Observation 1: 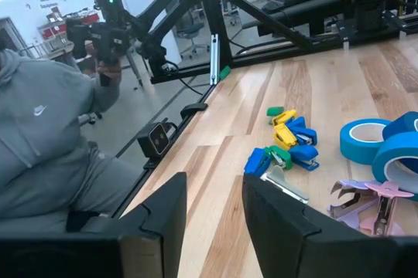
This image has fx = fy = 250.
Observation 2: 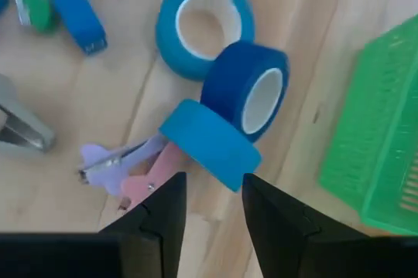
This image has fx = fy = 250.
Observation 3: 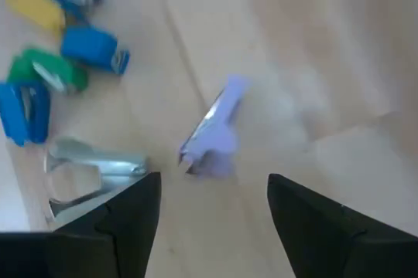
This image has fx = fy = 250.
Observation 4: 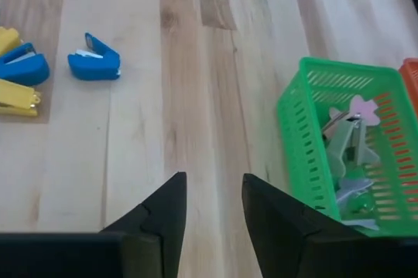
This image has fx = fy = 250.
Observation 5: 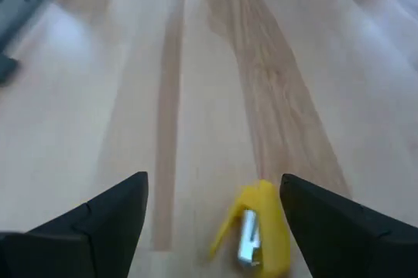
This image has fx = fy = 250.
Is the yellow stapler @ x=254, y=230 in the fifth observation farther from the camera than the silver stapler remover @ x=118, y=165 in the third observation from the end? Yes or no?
No
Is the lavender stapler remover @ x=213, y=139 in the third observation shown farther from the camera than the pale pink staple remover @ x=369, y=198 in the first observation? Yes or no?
No
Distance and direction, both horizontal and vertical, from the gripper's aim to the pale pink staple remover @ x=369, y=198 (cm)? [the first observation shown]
right by 15.8 and down by 7.9
